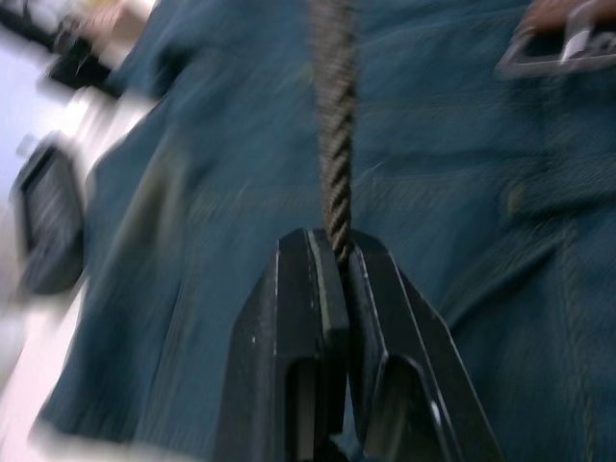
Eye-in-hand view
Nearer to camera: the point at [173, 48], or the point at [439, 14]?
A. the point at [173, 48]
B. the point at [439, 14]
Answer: B
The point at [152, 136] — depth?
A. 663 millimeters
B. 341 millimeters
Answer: B
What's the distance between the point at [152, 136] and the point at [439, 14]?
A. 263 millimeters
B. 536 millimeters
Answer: A
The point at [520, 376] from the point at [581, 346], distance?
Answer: 20 millimeters
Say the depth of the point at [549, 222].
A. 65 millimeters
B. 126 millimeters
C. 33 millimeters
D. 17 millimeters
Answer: B
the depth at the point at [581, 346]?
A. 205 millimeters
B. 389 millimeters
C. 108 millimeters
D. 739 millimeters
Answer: C
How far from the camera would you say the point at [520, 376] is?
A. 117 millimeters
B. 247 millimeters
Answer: A
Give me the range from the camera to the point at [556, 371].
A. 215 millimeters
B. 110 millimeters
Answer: B
